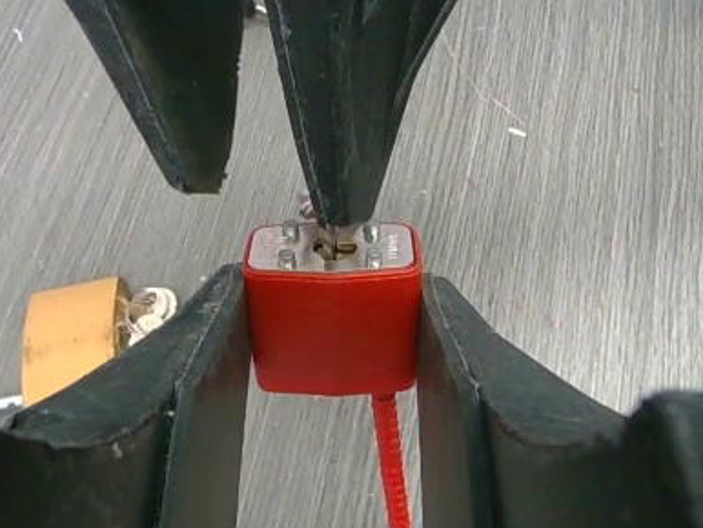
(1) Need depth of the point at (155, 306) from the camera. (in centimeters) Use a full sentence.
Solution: The z-distance from the camera to the point at (155, 306) is 32.9cm.
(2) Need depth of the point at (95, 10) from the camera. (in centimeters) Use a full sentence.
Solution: The z-distance from the camera to the point at (95, 10) is 10.1cm.
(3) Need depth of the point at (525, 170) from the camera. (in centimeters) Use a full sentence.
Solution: The z-distance from the camera to the point at (525, 170) is 33.2cm.
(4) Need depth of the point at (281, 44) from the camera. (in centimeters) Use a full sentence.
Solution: The z-distance from the camera to the point at (281, 44) is 9.6cm.
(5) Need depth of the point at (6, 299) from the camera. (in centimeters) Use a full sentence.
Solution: The z-distance from the camera to the point at (6, 299) is 34.8cm.
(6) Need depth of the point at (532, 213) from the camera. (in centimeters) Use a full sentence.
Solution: The z-distance from the camera to the point at (532, 213) is 32.3cm.
